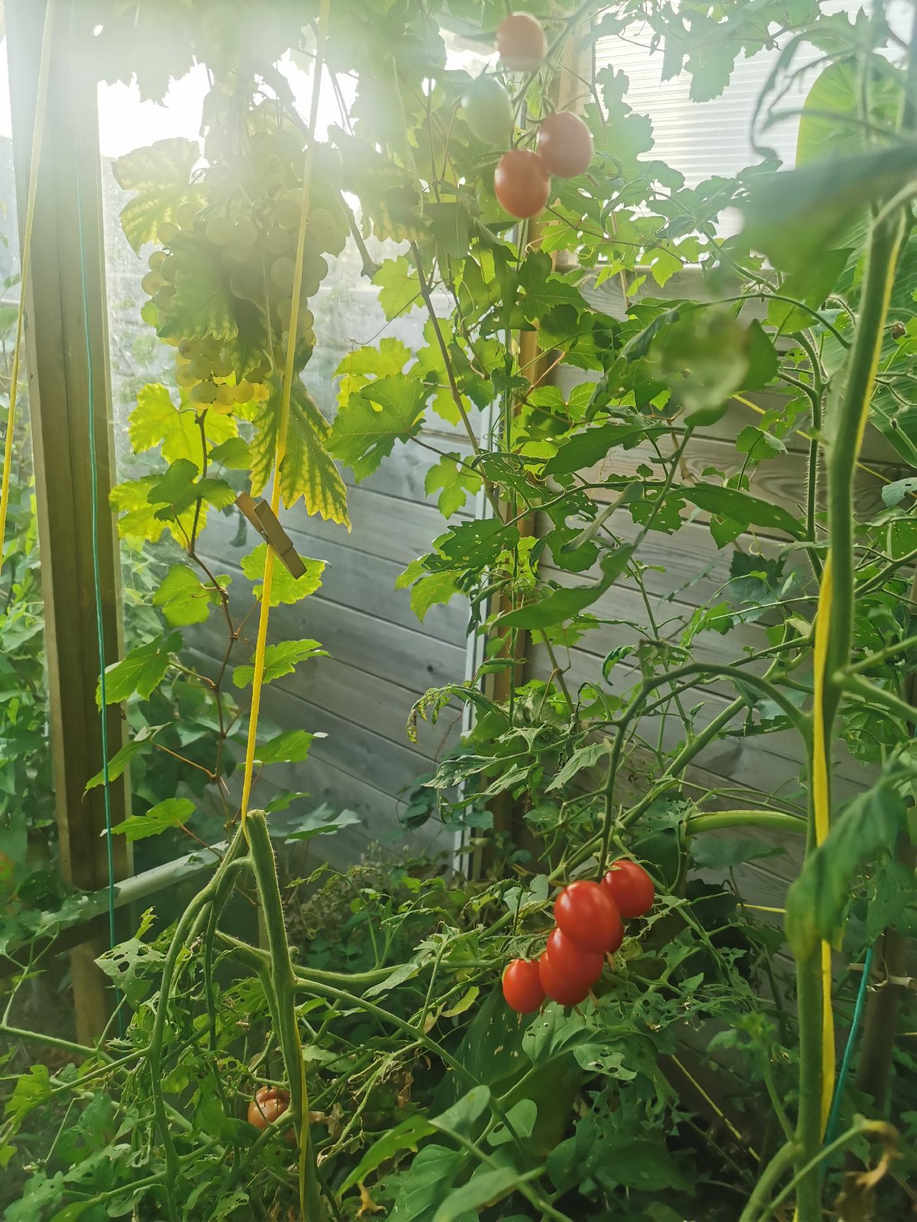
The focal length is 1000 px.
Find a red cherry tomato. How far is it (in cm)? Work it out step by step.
Position in the image: (588, 915)
Edge pixels: (566, 887), (609, 947)
Size in pixels = sqrt((609 - 566)^2 + (947 - 887)^2) = 74 px
Physical size: about 4.4 cm
Depth = focal length * physical size / size in pixels = 1000 * 4.4 / 74 = 59.5 cm
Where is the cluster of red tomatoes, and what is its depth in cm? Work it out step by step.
Position in the image: (499, 125)
Edge pixels: (506, 18), (538, 210)
Size in pixels = sqrt((538 - 506)^2 + (210 - 18)^2) = 195 px
Physical size: about 13.1 cm
Depth = focal length * physical size / size in pixels = 1000 * 13.1 / 195 = 67.2 cm
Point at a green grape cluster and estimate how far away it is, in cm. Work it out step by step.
Position in the image: (245, 282)
Edge pixels: (198, 402), (281, 190)
Size in pixels = sqrt((281 - 198)^2 + (402 - 190)^2) = 228 px
Physical size: about 16.1 cm
Depth = focal length * physical size / size in pixels = 1000 * 16.1 / 228 = 70.6 cm
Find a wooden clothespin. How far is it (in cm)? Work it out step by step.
Position in the image: (272, 533)
Edge pixels: (241, 492), (302, 574)
Size in pixels = sqrt((302 - 241)^2 + (574 - 492)^2) = 102 px
Physical size: about 7.0 cm
Depth = focal length * physical size / size in pixels = 1000 * 7.0 / 102 = 68.6 cm
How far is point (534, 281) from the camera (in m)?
0.88
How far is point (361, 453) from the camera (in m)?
0.91
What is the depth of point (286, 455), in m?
0.73
